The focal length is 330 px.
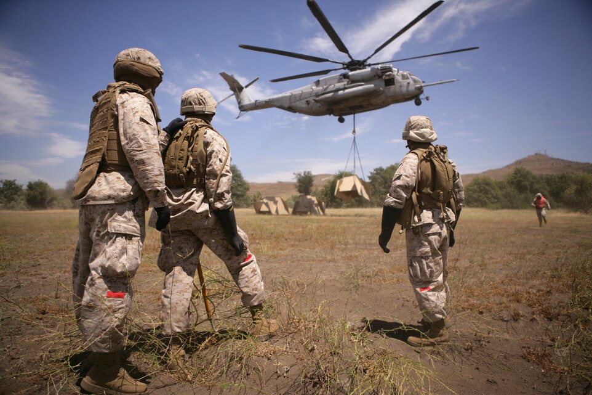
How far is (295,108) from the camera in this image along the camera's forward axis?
17562 mm

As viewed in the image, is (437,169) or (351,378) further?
(437,169)

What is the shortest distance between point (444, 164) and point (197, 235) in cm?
219

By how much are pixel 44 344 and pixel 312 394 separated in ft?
6.62

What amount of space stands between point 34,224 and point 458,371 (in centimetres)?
1289

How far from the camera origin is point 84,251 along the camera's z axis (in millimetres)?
2121

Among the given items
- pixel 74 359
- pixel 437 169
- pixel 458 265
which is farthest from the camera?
pixel 458 265

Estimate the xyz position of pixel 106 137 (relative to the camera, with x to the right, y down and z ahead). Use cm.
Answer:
(-121, -38, 209)

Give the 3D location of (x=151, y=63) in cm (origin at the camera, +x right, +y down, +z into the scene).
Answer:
(-104, -96, 235)

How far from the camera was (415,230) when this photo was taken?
9.30 feet

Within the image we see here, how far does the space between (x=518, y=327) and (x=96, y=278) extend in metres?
3.58

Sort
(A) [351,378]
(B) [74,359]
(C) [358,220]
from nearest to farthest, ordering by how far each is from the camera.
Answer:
(A) [351,378] < (B) [74,359] < (C) [358,220]

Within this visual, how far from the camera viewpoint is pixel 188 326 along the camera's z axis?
2373mm

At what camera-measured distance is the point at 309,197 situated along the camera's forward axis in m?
25.0

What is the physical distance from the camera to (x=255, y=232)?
11.5 metres

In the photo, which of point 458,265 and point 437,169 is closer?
point 437,169

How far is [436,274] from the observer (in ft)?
8.95

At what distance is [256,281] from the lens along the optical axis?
2598 millimetres

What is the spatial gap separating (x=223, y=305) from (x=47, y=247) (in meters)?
6.17

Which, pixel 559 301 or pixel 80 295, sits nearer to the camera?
pixel 80 295

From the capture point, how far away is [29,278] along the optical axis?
14.8 feet

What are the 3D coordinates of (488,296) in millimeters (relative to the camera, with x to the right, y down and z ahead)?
(2358, 1204, 3994)

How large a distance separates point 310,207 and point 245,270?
22.3 meters
